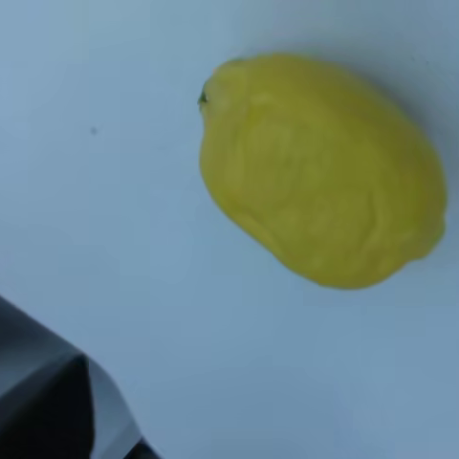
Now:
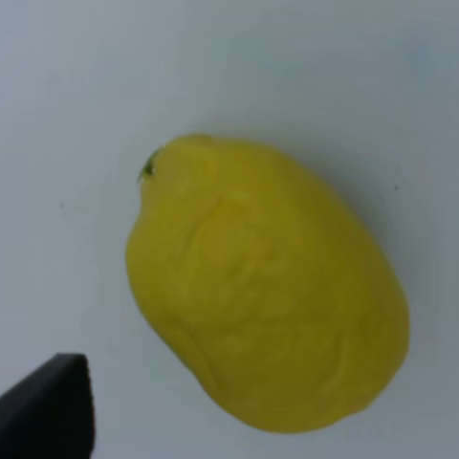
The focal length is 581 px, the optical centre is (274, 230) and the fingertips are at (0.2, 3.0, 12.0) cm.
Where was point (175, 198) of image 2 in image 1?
[221, 114]
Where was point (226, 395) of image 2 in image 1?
[291, 259]
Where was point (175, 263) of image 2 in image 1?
[229, 163]
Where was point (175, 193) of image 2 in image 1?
[222, 110]
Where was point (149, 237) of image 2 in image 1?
[208, 149]
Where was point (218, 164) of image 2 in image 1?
[249, 78]
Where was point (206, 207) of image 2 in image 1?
[244, 115]
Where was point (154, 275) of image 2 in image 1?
[218, 176]
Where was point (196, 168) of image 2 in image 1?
[233, 86]
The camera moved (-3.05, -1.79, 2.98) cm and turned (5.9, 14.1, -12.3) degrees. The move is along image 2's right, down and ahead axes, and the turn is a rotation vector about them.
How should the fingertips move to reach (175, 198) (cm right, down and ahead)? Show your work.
In image 1: (221, 114)
Lens distortion: small
Without the rotation = (221, 114) rotated by (-5.9, -14.1, 12.3) degrees = (95, 146)
Parallax in x = 95 - 175 = -80 px
Pixels from centre = 95 - 274 = -179 px
Depth = (focal length · move right - pixels from centre · move ahead) / parallax = (581 · (-3.05) - (-179) · 2.98) / (-80) = (-1772.05 - (-533.42)) / (-80) = -1238.63 / (-80) = 15.5 cm
Right of the camera = (x - centre x) · depth / focal length = (175 - 274) · 15.5 / 581 = -2.6 cm
Down from the camera = (y - centre y) · depth / focal length = (198 - 230) · 15.5 / 581 = -0.9 cm
From the fingertips = (right, down, depth) - fingertips = (-2.6, -0.9, 15.5) - (0.2, 3.0, 12.0) = (-2.8, -3.9, 3.5) cm
Between the fingers? no
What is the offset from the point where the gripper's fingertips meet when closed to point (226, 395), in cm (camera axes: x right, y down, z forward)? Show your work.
In image 1: (291, 259)
Lens distortion: small
Without the rotation = (291, 259) rotated by (-5.9, -14.1, 12.3) degrees = (133, 308)
Parallax in x = 133 - 226 = -93 px
Pixels from centre = 133 - 274 = -141 px
Depth = (focal length · move right - pixels from centre · move ahead) / parallax = (581 · (-3.05) - (-141) · 2.98) / (-93) = (-1772.05 - (-420.18)) / (-93) = -1351.87 / (-93) = 14.5 cm
Right of the camera = (x - centre x) · depth / focal length = (226 - 274) · 14.5 / 581 = -1.2 cm
Down from the camera = (y - centre y) · depth / focal length = (395 - 230) · 14.5 / 581 = 4.1 cm
From the fingertips = (right, down, depth) - fingertips = (-1.2, 4.1, 14.5) - (0.2, 3.0, 12.0) = (-1.4, 1.1, 2.5) cm
Between the fingers? no
